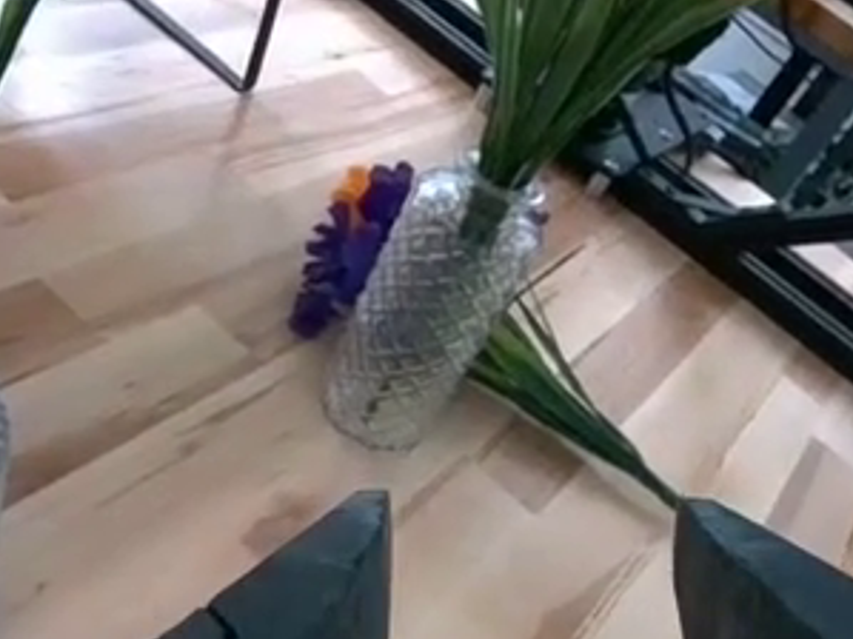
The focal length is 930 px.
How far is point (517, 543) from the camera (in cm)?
40.0
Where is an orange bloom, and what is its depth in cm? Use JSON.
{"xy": [358, 235], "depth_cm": 43.0}
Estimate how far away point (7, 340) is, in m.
0.359
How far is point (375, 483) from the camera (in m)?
0.389
